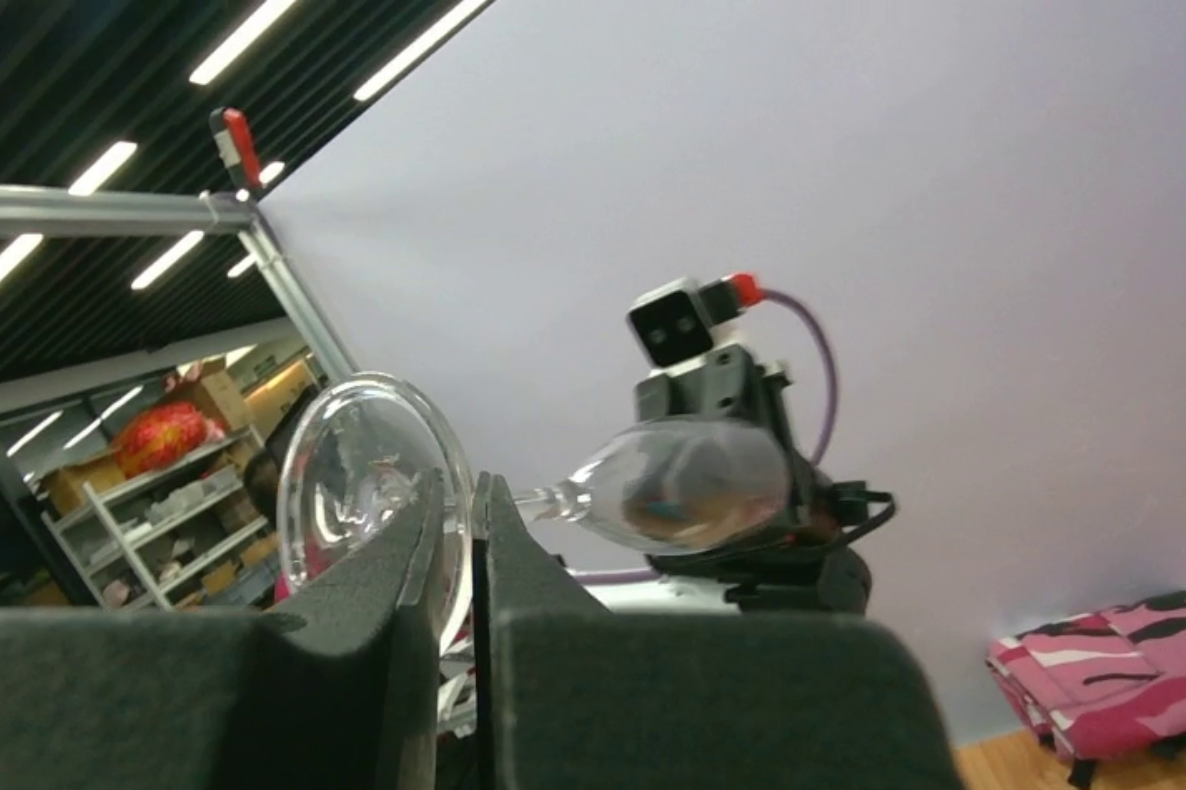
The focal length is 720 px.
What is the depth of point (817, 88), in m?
0.686
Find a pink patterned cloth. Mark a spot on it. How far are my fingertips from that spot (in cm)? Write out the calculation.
Where the fingertips would meet: at (465, 489), depth ≈ 14.9 cm
Pink patterned cloth: at (1100, 674), depth ≈ 64.8 cm
Forward = object depth − fingertip depth = 64.8 − 14.9 = 49.9 cm
Right of the fingertips ≈ 56.1 cm
Down from the fingertips ≈ 23.6 cm
Total distance = √(forward² + right² + down²) = √(49.9² + 56.1² + 23.6²) = 78.7 cm
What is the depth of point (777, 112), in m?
0.700
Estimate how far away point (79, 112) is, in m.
2.419
